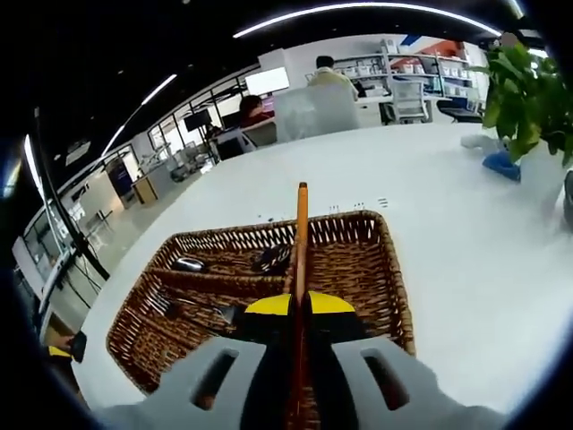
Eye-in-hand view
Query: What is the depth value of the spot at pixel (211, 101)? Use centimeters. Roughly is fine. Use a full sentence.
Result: Looking through the camera, the spot at pixel (211, 101) is about 430 cm away.
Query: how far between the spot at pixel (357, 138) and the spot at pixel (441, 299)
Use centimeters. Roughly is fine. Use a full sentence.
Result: The real-world distance between the spot at pixel (357, 138) and the spot at pixel (441, 299) is approximately 63 cm.
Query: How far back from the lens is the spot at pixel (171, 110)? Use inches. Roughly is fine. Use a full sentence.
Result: Relative to the camera, the spot at pixel (171, 110) sits at a depth of 163 in.
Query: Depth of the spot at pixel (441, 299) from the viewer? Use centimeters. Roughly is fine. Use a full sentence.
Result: The z-distance from the camera to the spot at pixel (441, 299) is 14 cm.
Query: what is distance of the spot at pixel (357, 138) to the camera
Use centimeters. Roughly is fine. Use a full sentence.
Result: The depth of the spot at pixel (357, 138) is 65 cm.
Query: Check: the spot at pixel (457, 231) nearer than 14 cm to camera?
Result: no
